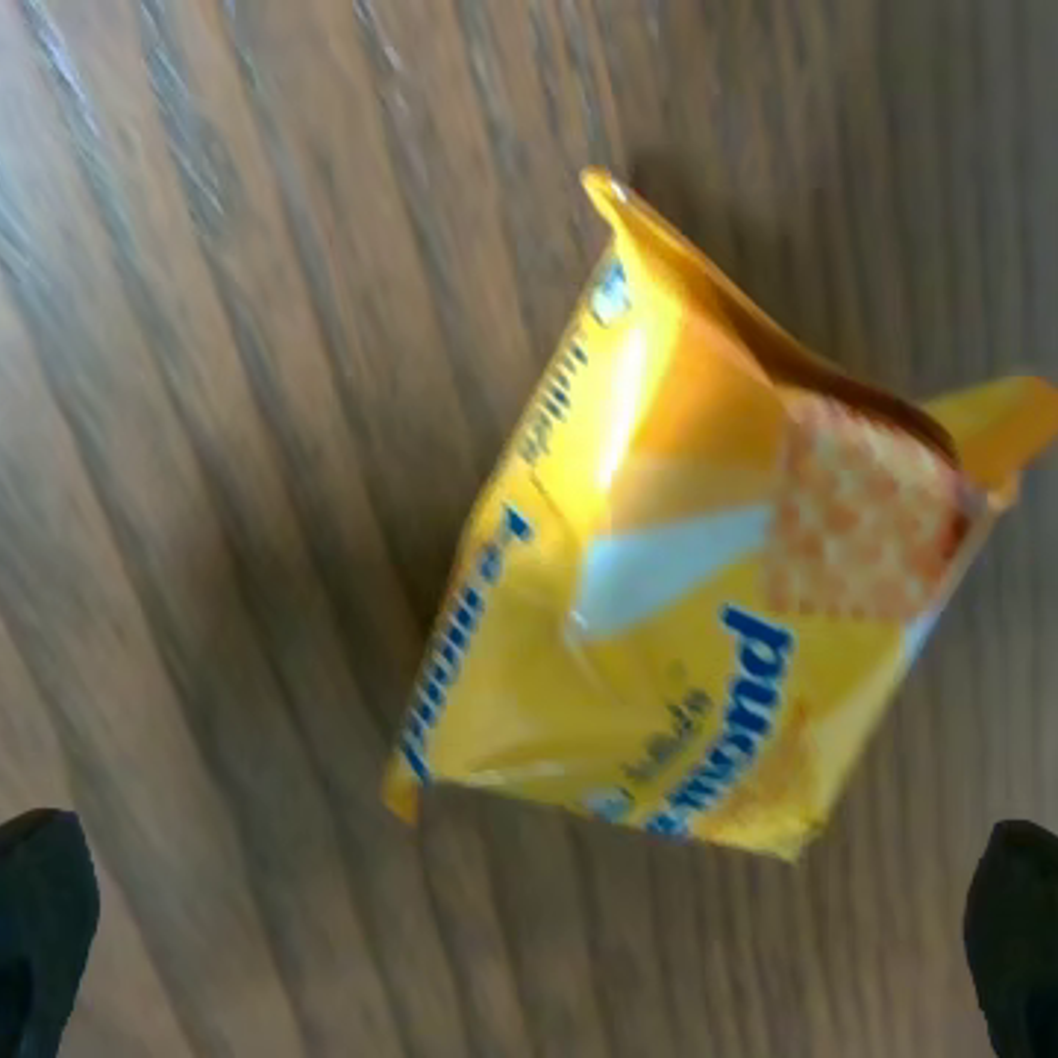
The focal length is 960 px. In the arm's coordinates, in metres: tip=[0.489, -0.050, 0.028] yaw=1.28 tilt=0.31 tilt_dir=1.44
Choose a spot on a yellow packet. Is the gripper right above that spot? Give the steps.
Yellow packet: at (736, 512)
Going straight down, the gripper lands at: (478, 780)
Error right in the image ≈ 0.026 m
Error up in the image ≈ 0.033 m
Image right, in the arm's axes = (cos(yaw), sin(yaw)) = (cos(1.28), sin(1.28)) = (0.287, 0.958)
Image up, in the arm's axes = (-sin(yaw), cos(yaw)) = (-0.958, 0.287)
Move = error right × image right + error up × image up = 0.026 × (0.287, 0.958) + 0.033 × (-0.958, 0.287) = (-0.024, 0.034) m
New position = tip + move = (0.489, -0.050) + (-0.024, 0.034) = (0.465, -0.016) m
Distance to move = √((-0.024)² + 0.034²) = 0.042 m
Lined up (within 0.02 m)? 0.042 ≥ 0.02, so no
